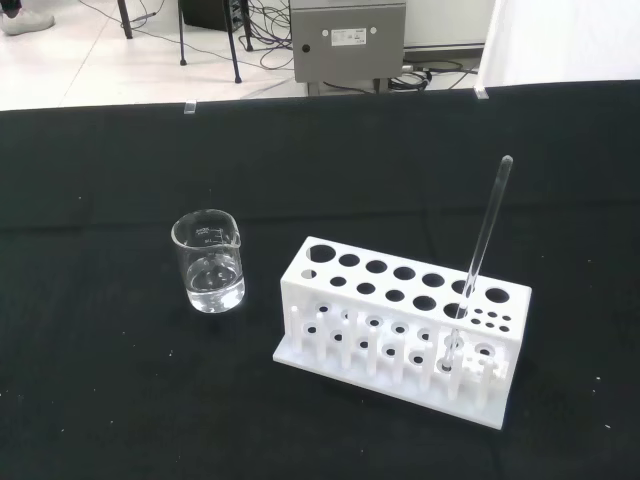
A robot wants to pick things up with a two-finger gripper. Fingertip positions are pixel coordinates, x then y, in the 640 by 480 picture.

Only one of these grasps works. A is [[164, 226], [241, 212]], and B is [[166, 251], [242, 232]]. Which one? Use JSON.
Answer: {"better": "B", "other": "misses"}

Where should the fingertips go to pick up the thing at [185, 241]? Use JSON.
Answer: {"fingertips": [[166, 256], [248, 240]]}

